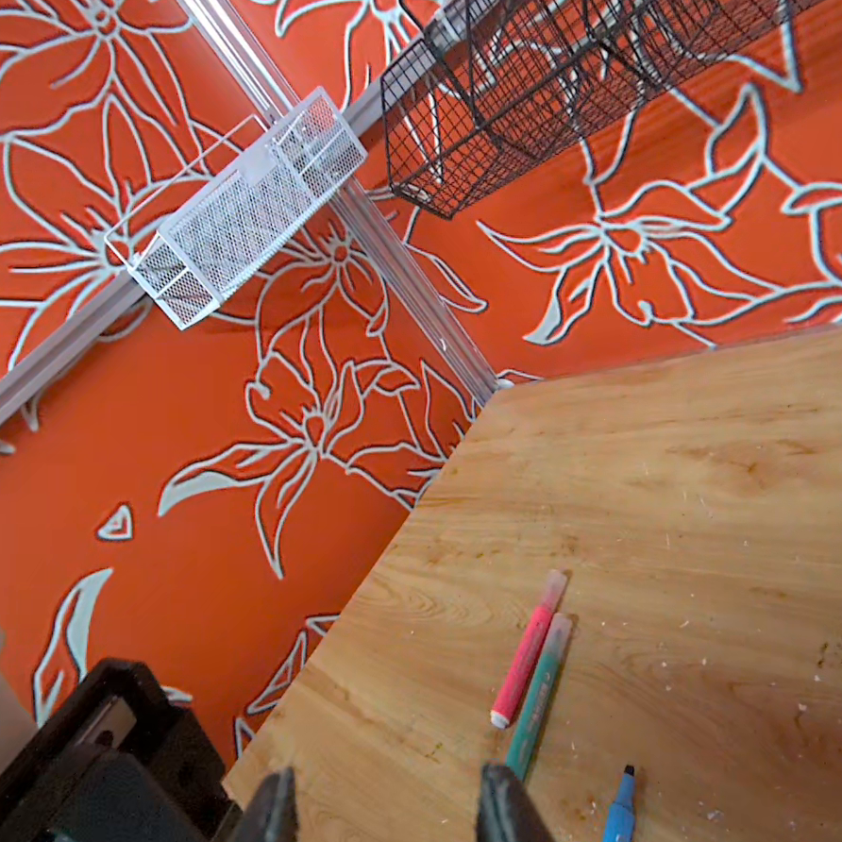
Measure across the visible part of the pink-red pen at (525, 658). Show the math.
Actual size: about 13.8 cm
Edges: (497, 726), (563, 572)
Size in the image = sqrt((563 - 497)^2 + (726 - 572)^2) = 168 px
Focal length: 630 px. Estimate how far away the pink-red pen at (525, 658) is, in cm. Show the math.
Depth = focal length * actual size / size in the image = 630 * 13.8 / 168 = 51.8 cm
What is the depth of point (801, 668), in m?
0.371
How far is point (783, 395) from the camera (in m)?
0.536
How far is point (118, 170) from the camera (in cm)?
72.0
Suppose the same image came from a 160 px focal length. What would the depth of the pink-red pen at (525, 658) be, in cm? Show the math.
Depth = focal length * actual size / size in the image = 160 * 13.8 / 168 = 13.1 cm
